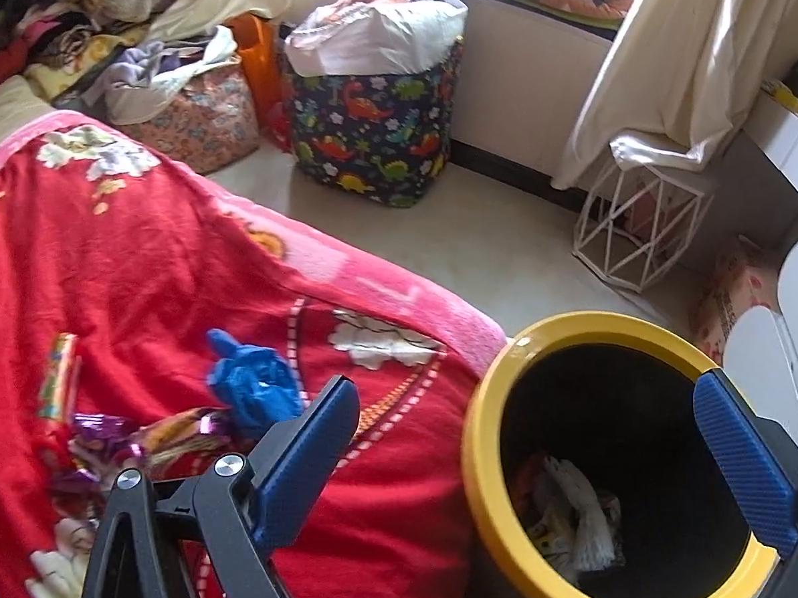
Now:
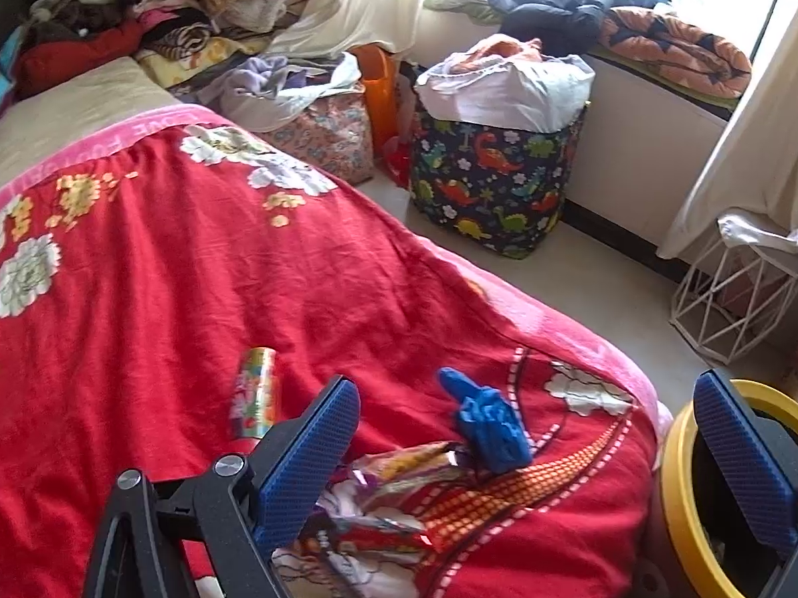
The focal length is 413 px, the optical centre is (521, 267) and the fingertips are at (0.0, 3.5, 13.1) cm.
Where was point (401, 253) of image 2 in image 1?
[201, 218]
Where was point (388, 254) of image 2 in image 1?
[187, 221]
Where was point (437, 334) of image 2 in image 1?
[217, 294]
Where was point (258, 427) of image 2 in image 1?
[52, 408]
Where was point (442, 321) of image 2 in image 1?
[222, 280]
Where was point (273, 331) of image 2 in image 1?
[80, 316]
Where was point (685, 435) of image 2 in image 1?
[491, 384]
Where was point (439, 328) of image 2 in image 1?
[219, 288]
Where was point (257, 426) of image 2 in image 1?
[51, 407]
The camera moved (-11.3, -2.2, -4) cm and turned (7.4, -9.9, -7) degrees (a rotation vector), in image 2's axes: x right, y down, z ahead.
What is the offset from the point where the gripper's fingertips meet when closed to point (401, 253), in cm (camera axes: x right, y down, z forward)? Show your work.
Same point in image 1: (201, 218)
Lens distortion: too large to triangulate
Depth by eye: about 36.6 cm
Right of the camera: about -10.9 cm
Down from the camera: about -1.3 cm
Offset = (right, down, depth) - fingertips = (-10.9, -1.3, 36.6) - (0.0, 3.5, 13.1) = (-10.9, -4.8, 23.5) cm
Would the fingertips close on that exact spot? no
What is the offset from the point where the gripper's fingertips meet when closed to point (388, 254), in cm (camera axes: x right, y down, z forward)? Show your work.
Same point in image 1: (187, 221)
Lens distortion: too large to triangulate
Depth by eye: about 35.3 cm
Right of the camera: about -11.8 cm
Down from the camera: about -1.2 cm
Offset = (right, down, depth) - fingertips = (-11.8, -1.2, 35.3) - (0.0, 3.5, 13.1) = (-11.8, -4.7, 22.2) cm
Would the fingertips close on that exact spot? no
